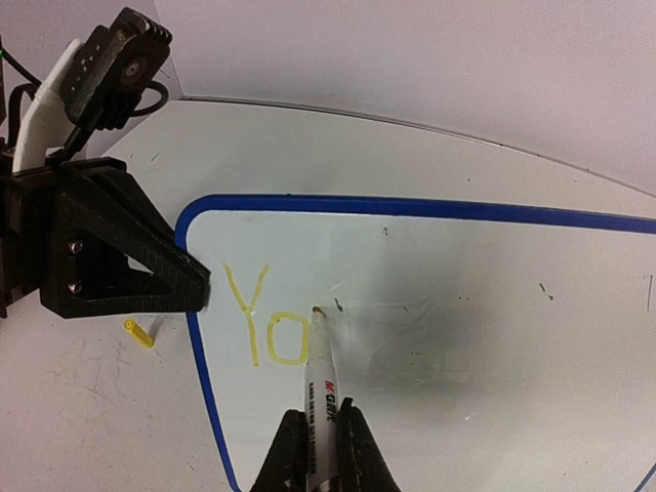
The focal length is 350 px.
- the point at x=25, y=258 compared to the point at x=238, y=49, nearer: the point at x=25, y=258
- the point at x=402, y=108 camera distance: 548 mm
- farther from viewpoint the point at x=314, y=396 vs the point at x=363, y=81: the point at x=363, y=81
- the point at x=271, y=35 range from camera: 551 mm
